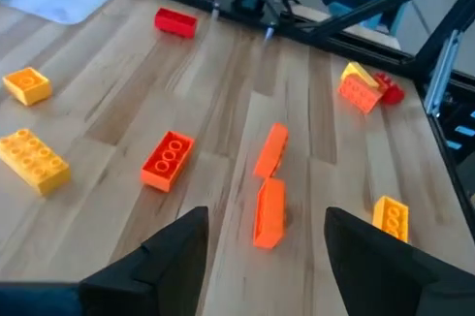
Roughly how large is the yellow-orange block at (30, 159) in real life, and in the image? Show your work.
Physical size ~ 6.7 cm
Edge pixels: (6, 137), (59, 184)
Size in the image = sqrt((59 - 6)**2 + (184 - 137)**2) = 71 px
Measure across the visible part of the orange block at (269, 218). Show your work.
Physical size ~ 7.2 cm
Edge pixels: (266, 248), (275, 178)
Size in the image = sqrt((275 - 266)**2 + (248 - 178)**2) = 71 px
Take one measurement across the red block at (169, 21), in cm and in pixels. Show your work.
Physical size ~ 6.5 cm
Edge pixels: (155, 17), (195, 28)
Size in the image = sqrt((195 - 155)**2 + (28 - 17)**2) = 41 px
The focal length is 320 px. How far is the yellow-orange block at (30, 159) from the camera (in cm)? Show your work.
Distance = focal length * physical size / size in the image = 320 * 6.7 / 71 = 30.2 cm
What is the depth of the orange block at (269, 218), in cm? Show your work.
Distance = focal length * physical size / size in the image = 320 * 7.2 / 71 = 32.5 cm
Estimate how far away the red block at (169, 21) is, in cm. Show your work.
Distance = focal length * physical size / size in the image = 320 * 6.5 / 41 = 50.7 cm
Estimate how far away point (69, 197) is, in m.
0.295
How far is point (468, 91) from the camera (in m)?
0.635
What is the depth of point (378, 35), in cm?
71.2
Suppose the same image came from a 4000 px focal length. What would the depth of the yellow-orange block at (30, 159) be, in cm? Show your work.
Distance = focal length * physical size / size in the image = 4000 * 6.7 / 71 = 377.5 cm
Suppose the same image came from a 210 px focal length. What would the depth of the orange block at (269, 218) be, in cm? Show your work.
Distance = focal length * physical size / size in the image = 210 * 7.2 / 71 = 21.3 cm
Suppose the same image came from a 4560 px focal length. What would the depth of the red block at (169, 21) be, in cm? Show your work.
Distance = focal length * physical size / size in the image = 4560 * 6.5 / 41 = 722.9 cm
